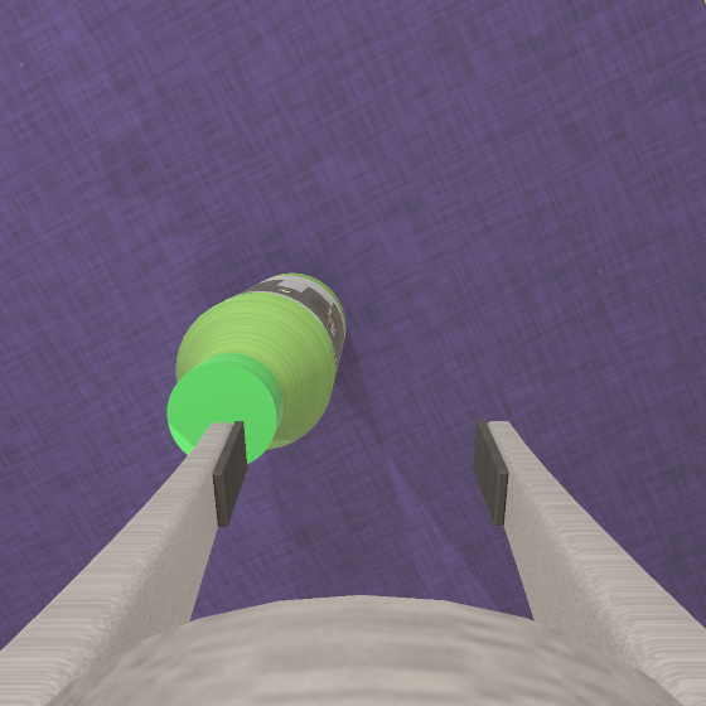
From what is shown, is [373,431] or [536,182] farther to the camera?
[373,431]

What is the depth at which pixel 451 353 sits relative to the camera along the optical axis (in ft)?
0.99

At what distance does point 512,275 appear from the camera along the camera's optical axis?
0.29m

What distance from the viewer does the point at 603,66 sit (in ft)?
0.89

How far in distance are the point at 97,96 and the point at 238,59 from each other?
0.231ft

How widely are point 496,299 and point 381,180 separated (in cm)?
8.2

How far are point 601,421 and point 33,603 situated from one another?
337 millimetres

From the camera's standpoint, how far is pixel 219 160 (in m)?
0.29

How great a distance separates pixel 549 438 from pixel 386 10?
224 mm

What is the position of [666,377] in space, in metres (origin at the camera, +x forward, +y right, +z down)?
(0.302, 0.161, 0.013)

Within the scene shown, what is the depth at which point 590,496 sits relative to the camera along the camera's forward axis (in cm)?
31.7

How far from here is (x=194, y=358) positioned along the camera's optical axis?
182mm

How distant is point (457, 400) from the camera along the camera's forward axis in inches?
12.11

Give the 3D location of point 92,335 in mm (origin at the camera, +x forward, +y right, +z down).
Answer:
(307, -136, -9)

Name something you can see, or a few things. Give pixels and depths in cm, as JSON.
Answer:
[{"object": "bottle", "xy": [260, 363], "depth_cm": 16.8}]

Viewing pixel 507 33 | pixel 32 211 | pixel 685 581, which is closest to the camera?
pixel 507 33

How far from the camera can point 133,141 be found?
0.936 feet
